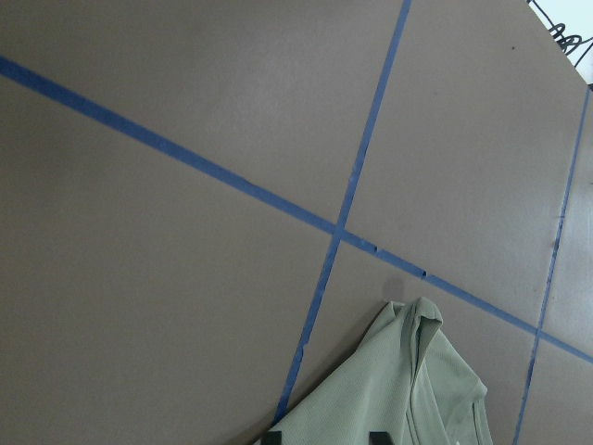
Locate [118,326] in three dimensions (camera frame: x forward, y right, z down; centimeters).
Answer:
(26.0, -10.8, 6.1)

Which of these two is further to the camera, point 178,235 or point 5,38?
point 178,235

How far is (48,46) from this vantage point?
230 mm

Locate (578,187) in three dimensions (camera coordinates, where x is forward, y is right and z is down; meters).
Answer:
(0.605, 0.397, -0.052)

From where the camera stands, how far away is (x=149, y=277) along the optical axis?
26.9 centimetres

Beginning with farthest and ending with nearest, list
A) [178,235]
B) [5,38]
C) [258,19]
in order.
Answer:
[258,19] > [178,235] > [5,38]

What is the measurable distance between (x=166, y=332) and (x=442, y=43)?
361 millimetres

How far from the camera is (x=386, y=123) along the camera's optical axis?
37.7cm

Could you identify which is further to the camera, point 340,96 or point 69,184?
point 340,96

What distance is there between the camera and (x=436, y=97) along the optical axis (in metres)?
0.415

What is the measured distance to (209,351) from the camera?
29.6 centimetres

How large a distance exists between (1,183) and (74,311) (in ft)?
0.259

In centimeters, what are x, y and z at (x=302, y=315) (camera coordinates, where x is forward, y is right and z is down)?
(34.0, 0.4, 7.1)

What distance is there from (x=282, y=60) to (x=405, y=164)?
0.493ft

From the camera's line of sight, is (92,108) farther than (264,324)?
No

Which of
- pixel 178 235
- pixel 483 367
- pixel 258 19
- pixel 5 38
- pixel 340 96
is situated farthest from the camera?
pixel 483 367

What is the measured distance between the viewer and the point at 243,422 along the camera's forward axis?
1.033ft

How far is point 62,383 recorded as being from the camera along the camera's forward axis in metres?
0.244

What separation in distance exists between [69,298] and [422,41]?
0.360m

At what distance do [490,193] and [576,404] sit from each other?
42.0 cm

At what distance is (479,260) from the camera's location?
0.467m

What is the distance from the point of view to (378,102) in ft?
1.215

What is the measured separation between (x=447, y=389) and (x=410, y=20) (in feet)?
1.212
